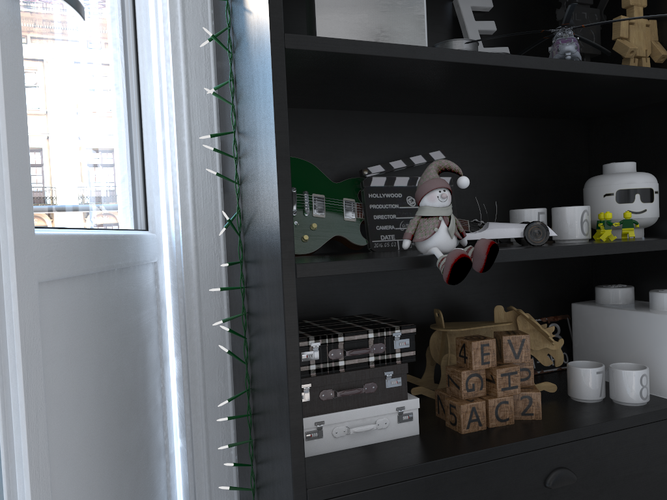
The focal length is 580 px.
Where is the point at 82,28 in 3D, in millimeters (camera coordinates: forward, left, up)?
(843, 366, 329)

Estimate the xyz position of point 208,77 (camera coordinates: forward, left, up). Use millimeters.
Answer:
(1073, 233, 330)

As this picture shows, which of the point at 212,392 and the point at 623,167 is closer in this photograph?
the point at 212,392

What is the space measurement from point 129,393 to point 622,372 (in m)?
0.87

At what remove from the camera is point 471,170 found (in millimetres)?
1267

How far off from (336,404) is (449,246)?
302 mm

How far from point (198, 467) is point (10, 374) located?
1.84ft

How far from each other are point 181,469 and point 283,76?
0.84 meters

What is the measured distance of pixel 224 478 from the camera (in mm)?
1097

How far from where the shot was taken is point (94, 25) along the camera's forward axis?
0.89m

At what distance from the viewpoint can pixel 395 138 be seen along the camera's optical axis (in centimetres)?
120

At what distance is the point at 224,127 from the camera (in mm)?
1021

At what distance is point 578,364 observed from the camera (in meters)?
1.14

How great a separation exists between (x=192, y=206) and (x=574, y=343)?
2.89 ft

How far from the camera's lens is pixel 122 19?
104 cm

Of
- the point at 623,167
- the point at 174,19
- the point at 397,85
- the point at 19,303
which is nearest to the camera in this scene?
the point at 19,303

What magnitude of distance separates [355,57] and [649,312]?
2.50 ft

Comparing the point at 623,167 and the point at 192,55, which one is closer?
the point at 192,55

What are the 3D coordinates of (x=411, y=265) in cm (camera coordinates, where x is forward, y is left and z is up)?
(83, -11, -2)

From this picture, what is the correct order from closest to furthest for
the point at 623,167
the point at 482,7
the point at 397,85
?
the point at 397,85 → the point at 623,167 → the point at 482,7

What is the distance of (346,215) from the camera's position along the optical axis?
1.08 m

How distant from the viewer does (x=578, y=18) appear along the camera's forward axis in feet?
3.93

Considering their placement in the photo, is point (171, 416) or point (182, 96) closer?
point (182, 96)
